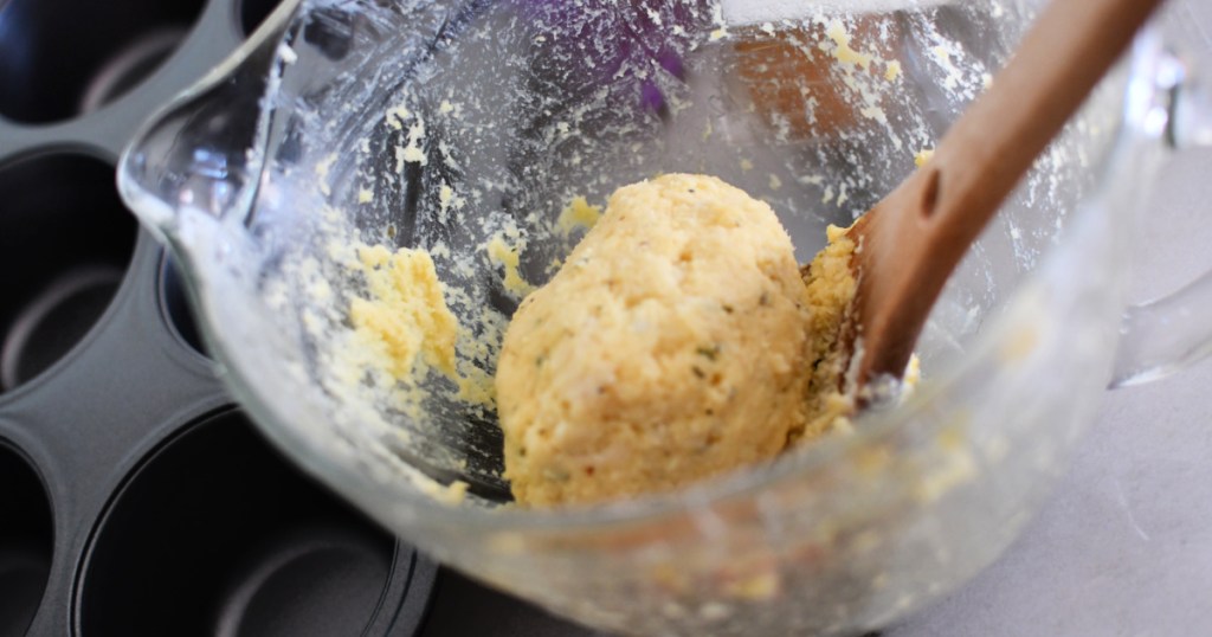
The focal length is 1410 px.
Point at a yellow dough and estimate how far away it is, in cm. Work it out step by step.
Location: (658, 349)
Edge pixels: (517, 500), (777, 218)
Apparent span = sqrt((777 - 517)^2 + (500 - 218)^2) = 384 px
True span: about 8.8 cm
Distance from the camera = focal length * true span / apparent span = 1410 * 8.8 / 384 = 32.3 cm
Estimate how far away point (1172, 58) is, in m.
0.263
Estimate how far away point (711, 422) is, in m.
0.315
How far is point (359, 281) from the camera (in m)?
0.360
